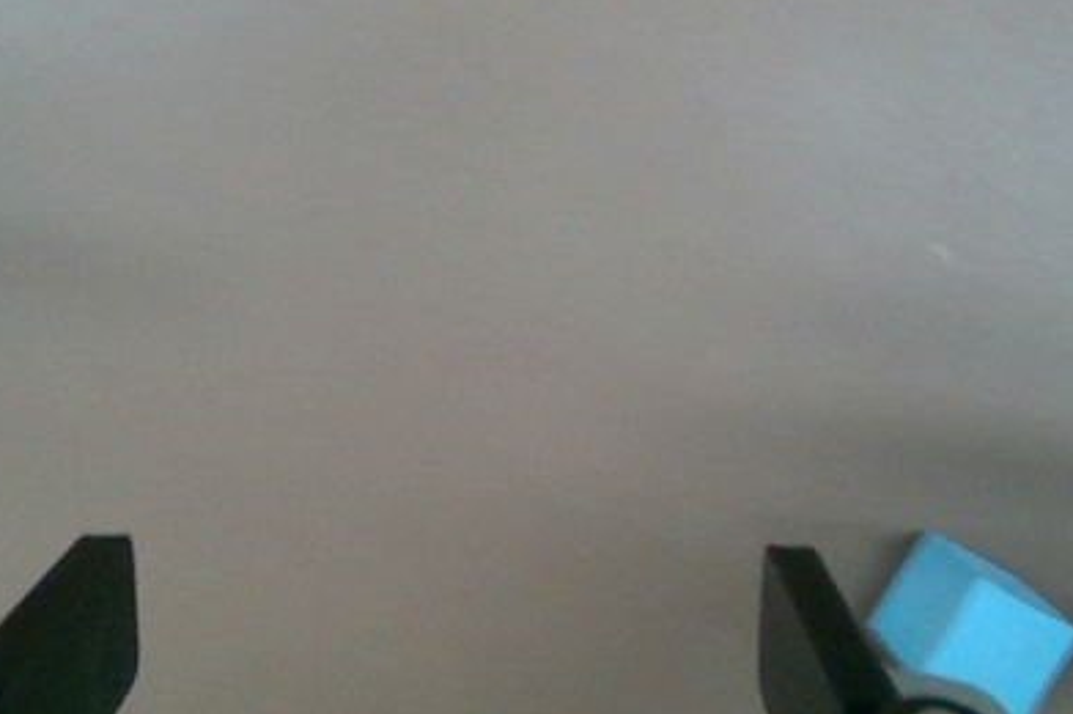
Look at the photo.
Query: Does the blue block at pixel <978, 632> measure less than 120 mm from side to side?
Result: yes
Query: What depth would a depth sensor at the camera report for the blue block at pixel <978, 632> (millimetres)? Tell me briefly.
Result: Approximately 512 mm.
